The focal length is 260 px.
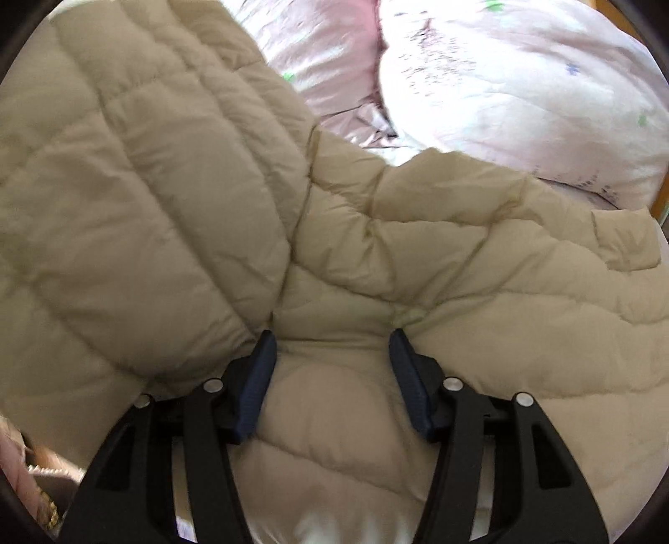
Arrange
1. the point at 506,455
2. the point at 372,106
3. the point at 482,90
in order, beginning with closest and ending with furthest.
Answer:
1. the point at 506,455
2. the point at 482,90
3. the point at 372,106

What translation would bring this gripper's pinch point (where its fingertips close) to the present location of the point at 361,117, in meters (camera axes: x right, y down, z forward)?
(0.038, -0.272, 0.189)

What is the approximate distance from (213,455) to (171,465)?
0.081 ft

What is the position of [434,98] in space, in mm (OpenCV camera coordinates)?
(125, -224, 241)

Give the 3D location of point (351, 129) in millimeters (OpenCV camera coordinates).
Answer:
(25, -218, 325)

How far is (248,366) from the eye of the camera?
0.083m

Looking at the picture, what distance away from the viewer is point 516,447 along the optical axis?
0.044 m

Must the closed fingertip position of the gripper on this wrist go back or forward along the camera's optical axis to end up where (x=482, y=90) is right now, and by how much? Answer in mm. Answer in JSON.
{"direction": "forward", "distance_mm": 70}

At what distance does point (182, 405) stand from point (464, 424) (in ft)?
0.287

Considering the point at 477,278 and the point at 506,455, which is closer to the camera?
the point at 506,455

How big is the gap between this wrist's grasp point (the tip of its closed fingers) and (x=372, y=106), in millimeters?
338

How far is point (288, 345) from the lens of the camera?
0.375 ft

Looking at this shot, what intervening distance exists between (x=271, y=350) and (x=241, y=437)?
4.4 centimetres

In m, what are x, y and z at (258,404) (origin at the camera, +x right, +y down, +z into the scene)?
(-0.026, 0.044, 0.078)

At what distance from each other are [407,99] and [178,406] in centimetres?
36.7

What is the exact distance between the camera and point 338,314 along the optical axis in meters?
0.110

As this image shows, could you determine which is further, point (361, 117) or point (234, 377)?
point (361, 117)

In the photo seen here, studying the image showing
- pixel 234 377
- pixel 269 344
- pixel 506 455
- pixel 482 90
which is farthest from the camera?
pixel 482 90

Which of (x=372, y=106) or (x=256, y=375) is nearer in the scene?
(x=256, y=375)

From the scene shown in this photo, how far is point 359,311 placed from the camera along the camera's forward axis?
0.111m

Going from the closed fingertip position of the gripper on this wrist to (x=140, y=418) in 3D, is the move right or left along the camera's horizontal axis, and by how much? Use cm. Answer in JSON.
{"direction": "left", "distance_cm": 5.9}

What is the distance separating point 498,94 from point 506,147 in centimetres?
6.8

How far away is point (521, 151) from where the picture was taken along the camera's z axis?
0.701 feet

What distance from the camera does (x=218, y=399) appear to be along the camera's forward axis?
6.7 centimetres

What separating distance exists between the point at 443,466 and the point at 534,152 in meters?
0.339

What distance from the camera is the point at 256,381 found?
0.267 ft

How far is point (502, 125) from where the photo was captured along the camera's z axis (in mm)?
218
